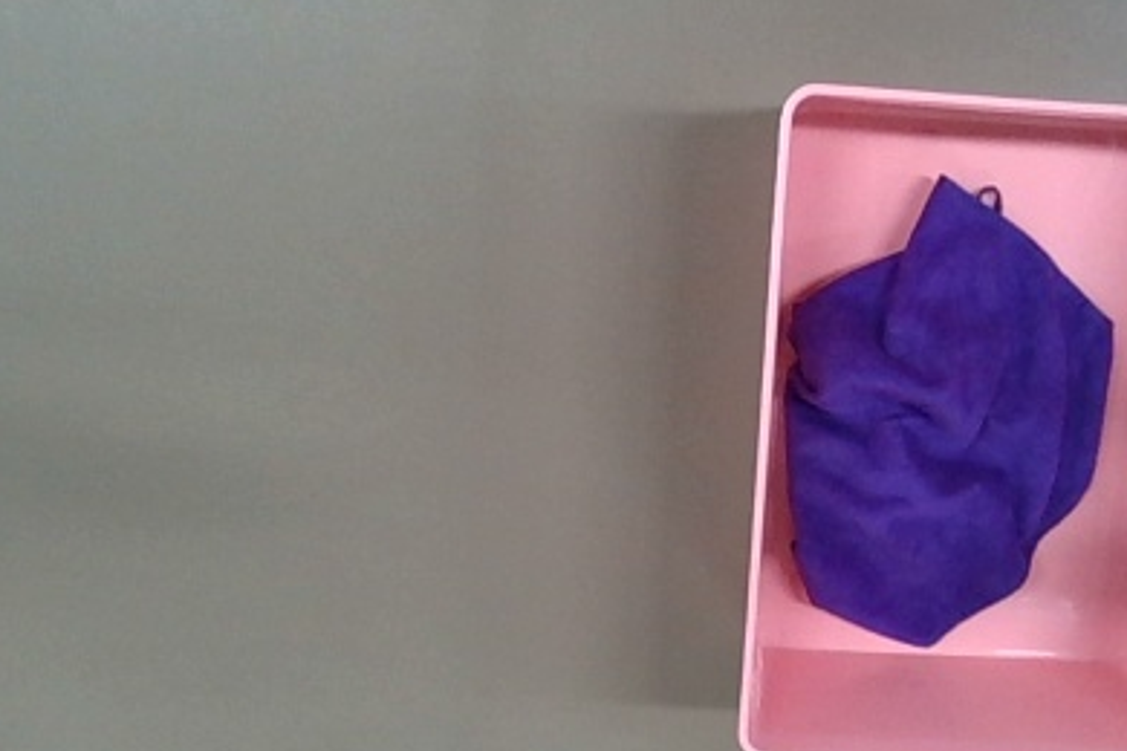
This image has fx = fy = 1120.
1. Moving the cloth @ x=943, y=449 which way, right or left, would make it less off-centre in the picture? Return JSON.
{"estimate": "left"}
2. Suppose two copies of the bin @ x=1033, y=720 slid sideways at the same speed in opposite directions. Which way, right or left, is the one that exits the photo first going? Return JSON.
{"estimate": "right"}
